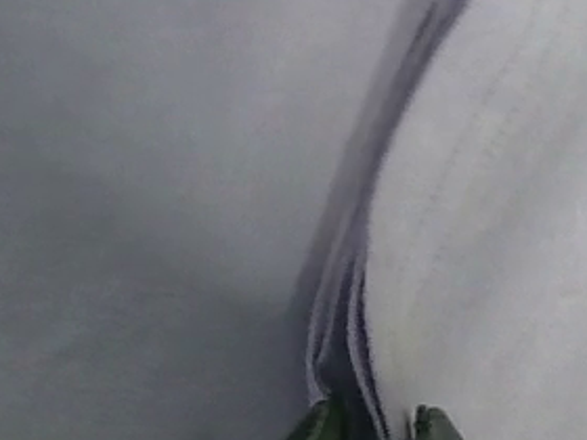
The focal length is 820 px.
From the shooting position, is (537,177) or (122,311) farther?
(537,177)

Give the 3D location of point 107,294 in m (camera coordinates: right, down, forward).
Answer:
(-0.030, 0.012, 0.139)

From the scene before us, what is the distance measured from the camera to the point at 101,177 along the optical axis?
0.447 feet

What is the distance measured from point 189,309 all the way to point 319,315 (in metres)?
0.024

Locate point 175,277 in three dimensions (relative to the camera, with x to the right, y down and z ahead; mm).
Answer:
(-20, 10, 143)

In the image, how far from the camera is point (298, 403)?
0.506ft

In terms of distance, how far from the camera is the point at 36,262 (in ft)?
0.441

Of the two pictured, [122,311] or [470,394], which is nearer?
[122,311]

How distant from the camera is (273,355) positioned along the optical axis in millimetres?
151

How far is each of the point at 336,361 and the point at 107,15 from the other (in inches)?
2.71

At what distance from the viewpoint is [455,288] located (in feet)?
0.524

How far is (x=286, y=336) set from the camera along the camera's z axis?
0.152 metres

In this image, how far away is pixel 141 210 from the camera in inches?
5.49

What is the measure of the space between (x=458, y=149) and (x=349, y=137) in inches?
0.83

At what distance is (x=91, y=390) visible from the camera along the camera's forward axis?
0.140m

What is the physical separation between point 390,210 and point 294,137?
2.2 centimetres

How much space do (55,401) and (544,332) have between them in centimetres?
9.8

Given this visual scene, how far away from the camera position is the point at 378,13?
0.504ft

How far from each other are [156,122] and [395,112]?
0.144 ft

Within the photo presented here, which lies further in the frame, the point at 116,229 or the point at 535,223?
the point at 535,223

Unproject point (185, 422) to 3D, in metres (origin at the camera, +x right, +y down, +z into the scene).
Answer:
(-0.019, 0.036, 0.147)
